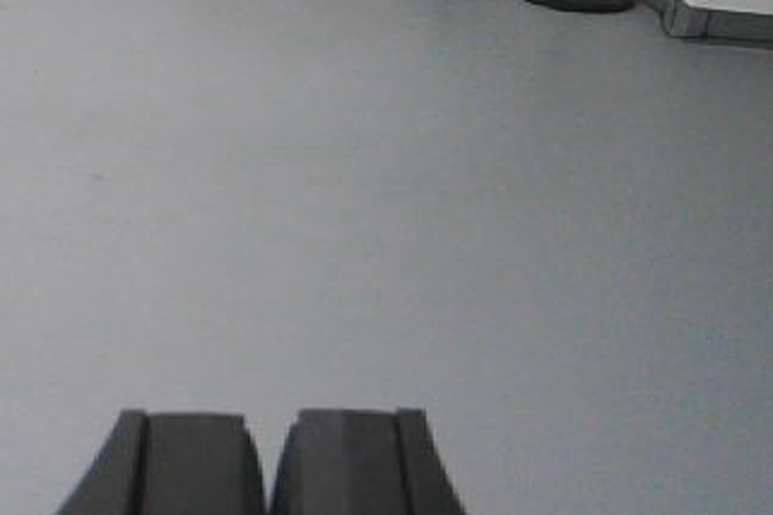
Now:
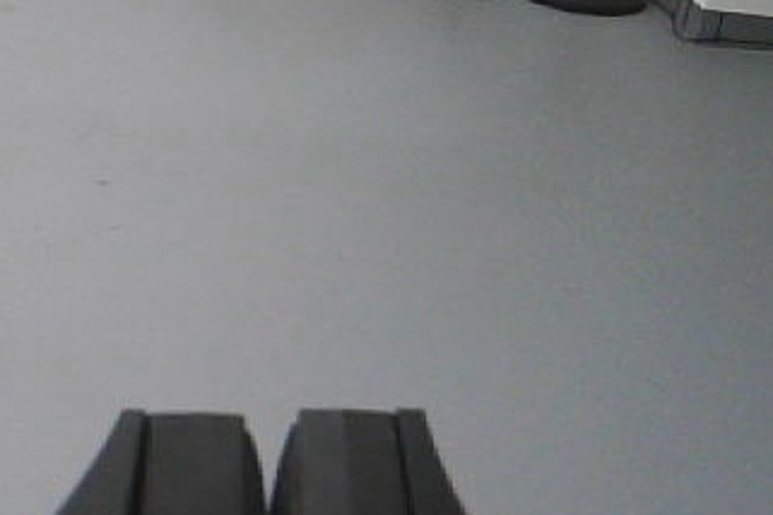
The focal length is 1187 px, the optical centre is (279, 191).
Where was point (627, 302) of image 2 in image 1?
[615, 293]
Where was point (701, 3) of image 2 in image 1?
[689, 1]
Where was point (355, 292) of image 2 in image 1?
[348, 284]
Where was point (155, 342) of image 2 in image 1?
[152, 333]
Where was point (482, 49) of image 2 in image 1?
[473, 47]
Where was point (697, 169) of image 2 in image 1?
[684, 164]
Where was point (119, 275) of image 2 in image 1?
[116, 268]
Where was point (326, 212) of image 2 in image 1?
[319, 207]
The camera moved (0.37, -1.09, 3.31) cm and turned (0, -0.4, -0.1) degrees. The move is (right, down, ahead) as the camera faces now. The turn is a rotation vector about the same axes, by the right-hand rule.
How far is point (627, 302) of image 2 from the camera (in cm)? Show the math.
Match in image 1: (615, 293)
Lens distortion: small
Corrected for the turn = (615, 293) rotated by (0, 0.4, 0.1) degrees = (624, 294)
Disparity in y = 294 - 302 = -8 px, too small to triangulate
Depth by eye: about 201.3 cm
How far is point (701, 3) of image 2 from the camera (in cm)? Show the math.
Match in image 1: (689, 1)
Lens distortion: small
Corrected for the turn = (689, 1) rotated by (0, 0.4, 0.1) degrees = (699, 1)
Disparity in x = 699 - 701 = -2 px, too small to triangulate
Depth by eye: about 343.3 cm
